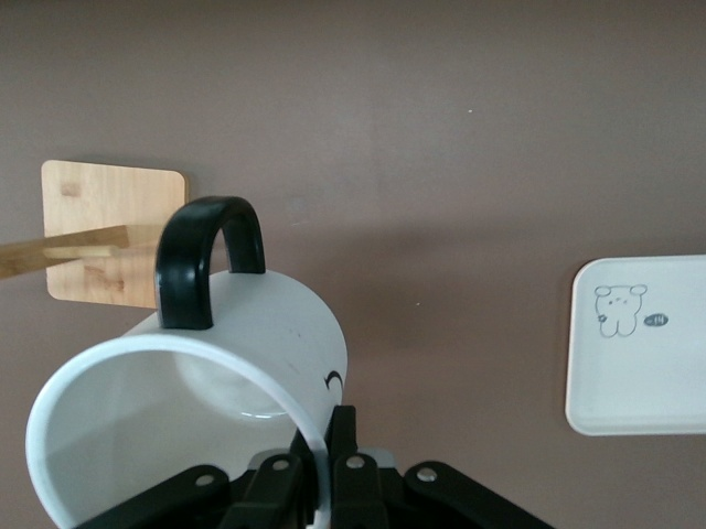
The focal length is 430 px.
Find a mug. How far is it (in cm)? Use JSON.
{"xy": [234, 368], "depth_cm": 11.8}
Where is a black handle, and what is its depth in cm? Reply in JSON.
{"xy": [190, 231], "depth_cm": 12.5}
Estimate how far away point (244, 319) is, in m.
0.137
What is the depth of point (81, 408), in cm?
14.2
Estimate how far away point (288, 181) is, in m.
0.475
